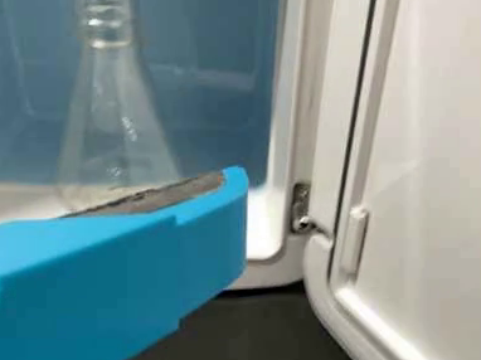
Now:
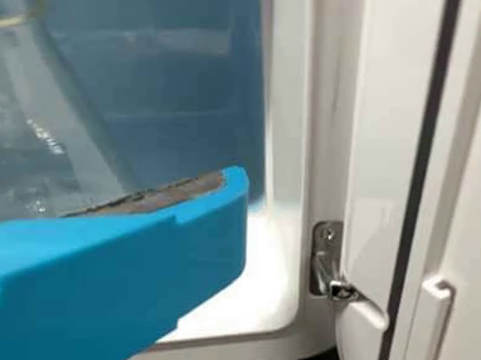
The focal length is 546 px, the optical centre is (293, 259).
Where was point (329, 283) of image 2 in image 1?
[300, 222]
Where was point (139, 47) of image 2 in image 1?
[189, 76]
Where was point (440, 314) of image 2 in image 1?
[360, 230]
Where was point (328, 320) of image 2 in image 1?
[301, 256]
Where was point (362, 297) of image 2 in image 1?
[319, 231]
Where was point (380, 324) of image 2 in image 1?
[328, 246]
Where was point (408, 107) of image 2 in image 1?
[344, 106]
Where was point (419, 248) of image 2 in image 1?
[348, 188]
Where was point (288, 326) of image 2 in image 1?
[275, 255]
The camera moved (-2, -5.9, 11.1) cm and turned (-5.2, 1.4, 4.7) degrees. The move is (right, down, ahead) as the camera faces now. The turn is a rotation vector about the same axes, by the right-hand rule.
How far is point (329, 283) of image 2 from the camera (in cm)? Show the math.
Match in image 1: (300, 222)
Lens distortion: small
Without the rotation = (300, 222) rotated by (5.2, -1.4, -4.7) degrees = (282, 172)
Disparity in y = 172 - 283 = -111 px
Pixels from centre = 172 - 259 = -87 px
Depth = (focal length * move down - pixels from centre * move ahead) / disparity = (546 * (-5.9) - (-87) * 11.1) / (-111) = (-3221.4 - (-965.7)) / (-111) = -2255.7 / (-111) = 20.3 cm
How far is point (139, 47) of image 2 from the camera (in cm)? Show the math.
Match in image 1: (189, 76)
Lens distortion: small
Without the rotation = (189, 76) rotated by (5.2, -1.4, -4.7) degrees = (154, 28)
Disparity in y = 28 - 47 = -19 px
Pixels from centre = 28 - 259 = -231 px
Depth = (focal length * move down - pixels from centre * move ahead) / disparity = (546 * (-5.9) - (-231) * 11.1) / (-19) = (-3221.4 - (-2564.1)) / (-19) = -657.3 / (-19) = 34.6 cm
